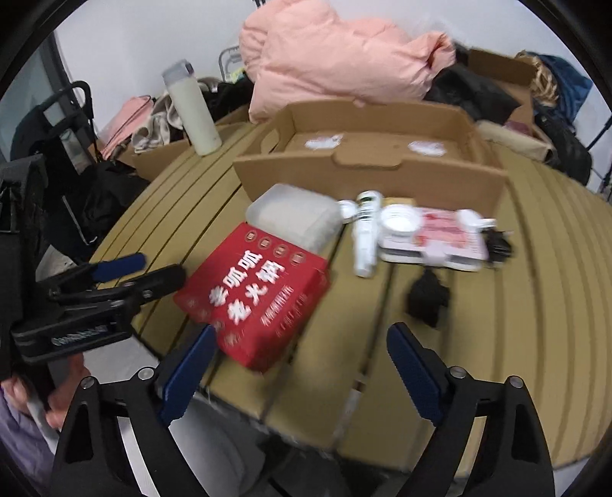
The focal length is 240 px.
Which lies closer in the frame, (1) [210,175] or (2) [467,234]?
(2) [467,234]

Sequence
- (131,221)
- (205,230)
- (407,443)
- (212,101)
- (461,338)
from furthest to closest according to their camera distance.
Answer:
1. (212,101)
2. (131,221)
3. (205,230)
4. (461,338)
5. (407,443)

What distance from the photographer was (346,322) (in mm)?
189

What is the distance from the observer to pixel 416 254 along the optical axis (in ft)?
0.627

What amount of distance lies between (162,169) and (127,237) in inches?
17.82

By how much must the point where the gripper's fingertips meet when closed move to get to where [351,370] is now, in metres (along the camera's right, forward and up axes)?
(0.037, 0.035, -0.049)

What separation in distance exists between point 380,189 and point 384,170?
0.025 meters

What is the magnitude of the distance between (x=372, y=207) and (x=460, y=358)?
16.1cm

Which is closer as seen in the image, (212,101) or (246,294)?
(246,294)

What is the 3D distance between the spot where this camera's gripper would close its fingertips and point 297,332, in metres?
0.067

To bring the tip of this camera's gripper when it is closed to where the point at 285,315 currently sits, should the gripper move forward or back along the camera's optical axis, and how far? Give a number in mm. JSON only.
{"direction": "forward", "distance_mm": 38}

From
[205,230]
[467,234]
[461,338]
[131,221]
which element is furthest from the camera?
[131,221]

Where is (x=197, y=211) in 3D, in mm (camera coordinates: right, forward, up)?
(-158, 325, 72)

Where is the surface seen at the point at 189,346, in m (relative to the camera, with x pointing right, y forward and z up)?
(-0.047, 0.085, -0.036)

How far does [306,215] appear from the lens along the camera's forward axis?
219 millimetres

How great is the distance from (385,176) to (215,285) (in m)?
0.195

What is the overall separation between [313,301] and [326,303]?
0.63 inches

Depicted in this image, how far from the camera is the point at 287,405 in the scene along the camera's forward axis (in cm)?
15.6

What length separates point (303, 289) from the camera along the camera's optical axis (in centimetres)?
17.6

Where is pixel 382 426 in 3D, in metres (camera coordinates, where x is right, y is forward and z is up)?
(0.058, 0.132, -0.122)

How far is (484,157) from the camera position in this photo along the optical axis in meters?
0.210

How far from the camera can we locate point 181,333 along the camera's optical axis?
210mm

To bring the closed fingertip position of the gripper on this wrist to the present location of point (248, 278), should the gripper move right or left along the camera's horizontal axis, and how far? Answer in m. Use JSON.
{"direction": "left", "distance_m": 0.046}

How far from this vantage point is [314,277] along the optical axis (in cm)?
18.3

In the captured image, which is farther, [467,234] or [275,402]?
[467,234]

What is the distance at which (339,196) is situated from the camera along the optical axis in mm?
262

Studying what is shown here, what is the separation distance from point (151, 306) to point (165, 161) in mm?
606
